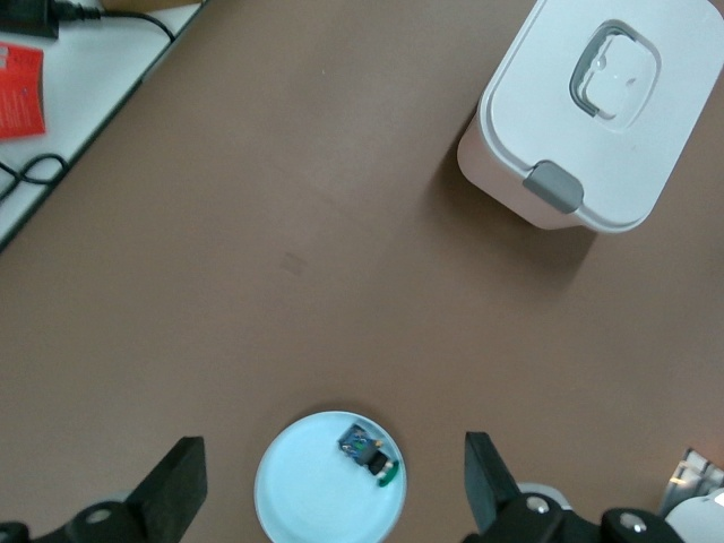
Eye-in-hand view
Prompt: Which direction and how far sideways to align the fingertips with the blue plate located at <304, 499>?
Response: 7 cm to the left

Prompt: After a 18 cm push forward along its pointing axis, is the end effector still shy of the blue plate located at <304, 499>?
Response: yes

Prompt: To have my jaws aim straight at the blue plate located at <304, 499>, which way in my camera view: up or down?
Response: down

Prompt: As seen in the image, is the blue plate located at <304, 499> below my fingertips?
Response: yes

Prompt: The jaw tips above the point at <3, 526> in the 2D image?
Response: yes

